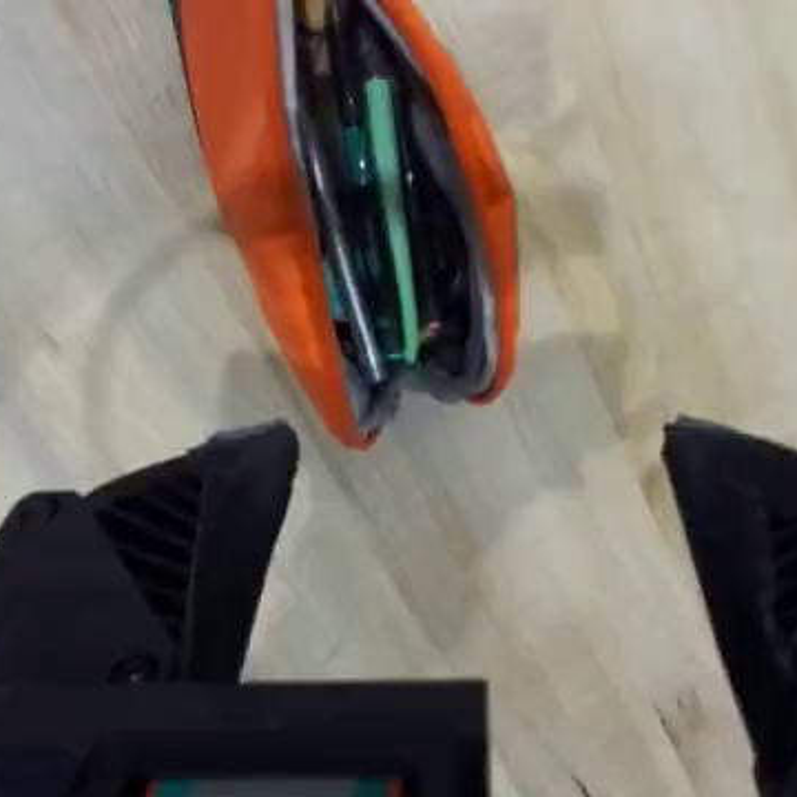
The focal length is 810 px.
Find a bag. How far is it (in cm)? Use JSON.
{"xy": [359, 200], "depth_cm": 31.6}
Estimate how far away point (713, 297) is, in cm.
40.9
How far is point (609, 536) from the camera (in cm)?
43.3
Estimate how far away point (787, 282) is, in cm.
41.5
